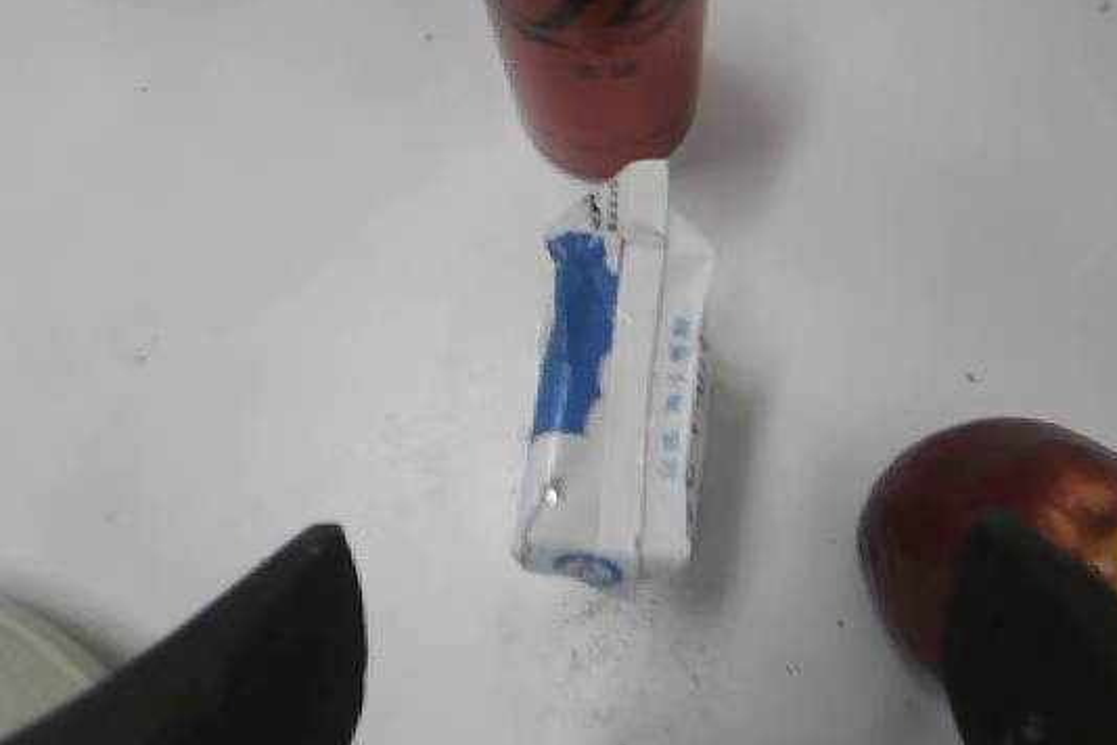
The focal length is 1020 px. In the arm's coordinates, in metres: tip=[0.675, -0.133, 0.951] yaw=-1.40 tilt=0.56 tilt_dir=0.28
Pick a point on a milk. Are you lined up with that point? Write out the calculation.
Milk: at (618, 413)
Spot straight below the gripper: (692, 561)
Error right in the image ≈ -0.009 m
Error up in the image ≈ 0.028 m
Image right, in the arm's axes = (cos(yaw), sin(yaw)) = (cos(-1.40), sin(-1.40)) = (0.170, -0.985)
Image up, in the arm's axes = (-sin(yaw), cos(yaw)) = (0.985, 0.170)
Move = error right × image right + error up × image up = -0.009 × (0.170, -0.985) + 0.028 × (0.985, 0.170) = (0.026, 0.014) m
Goal = tip + move = (0.675, -0.133) + (0.026, 0.014) = (0.701, -0.119) m
Distance to move = √(0.026² + 0.014²) = 0.030 m
Lined up (within 0.02 m)? 0.030 ≥ 0.02, so no
